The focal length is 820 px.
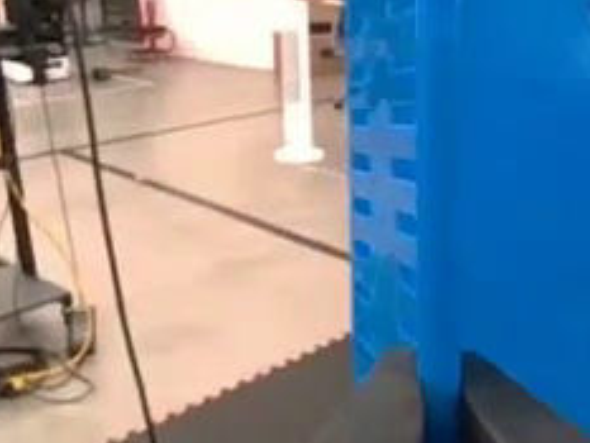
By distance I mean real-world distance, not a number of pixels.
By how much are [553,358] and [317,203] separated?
3.951m

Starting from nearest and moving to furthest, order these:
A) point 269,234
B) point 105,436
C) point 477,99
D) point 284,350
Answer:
point 477,99
point 105,436
point 284,350
point 269,234

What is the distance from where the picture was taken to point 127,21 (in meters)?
6.359

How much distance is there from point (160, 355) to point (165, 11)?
4262 millimetres

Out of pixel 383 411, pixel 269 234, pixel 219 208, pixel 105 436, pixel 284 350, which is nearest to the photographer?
pixel 383 411

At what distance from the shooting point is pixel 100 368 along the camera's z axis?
274.0 centimetres

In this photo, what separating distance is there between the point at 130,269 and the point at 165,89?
297.6cm

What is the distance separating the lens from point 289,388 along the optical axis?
2498mm

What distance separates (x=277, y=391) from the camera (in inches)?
98.51

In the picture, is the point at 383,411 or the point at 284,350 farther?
the point at 284,350

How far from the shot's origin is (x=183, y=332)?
289.8cm

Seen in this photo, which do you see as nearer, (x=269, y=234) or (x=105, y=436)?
(x=105, y=436)

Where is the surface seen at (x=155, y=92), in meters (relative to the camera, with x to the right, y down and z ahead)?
(-1.004, -0.938, 6.154)

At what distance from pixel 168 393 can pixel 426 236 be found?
251.3 centimetres

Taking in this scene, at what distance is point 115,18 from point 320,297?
3925mm

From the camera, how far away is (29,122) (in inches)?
180.33

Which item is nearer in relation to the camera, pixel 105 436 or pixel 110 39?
pixel 105 436

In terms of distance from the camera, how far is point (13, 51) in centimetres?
264.7

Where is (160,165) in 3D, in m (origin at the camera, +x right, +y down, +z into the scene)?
(-0.774, -0.320, 4.910)

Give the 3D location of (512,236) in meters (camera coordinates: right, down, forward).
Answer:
(0.052, 0.004, 0.193)

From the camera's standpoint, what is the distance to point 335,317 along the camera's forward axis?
9.668 feet

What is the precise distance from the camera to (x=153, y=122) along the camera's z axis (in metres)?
5.621

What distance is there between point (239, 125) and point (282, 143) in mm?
525
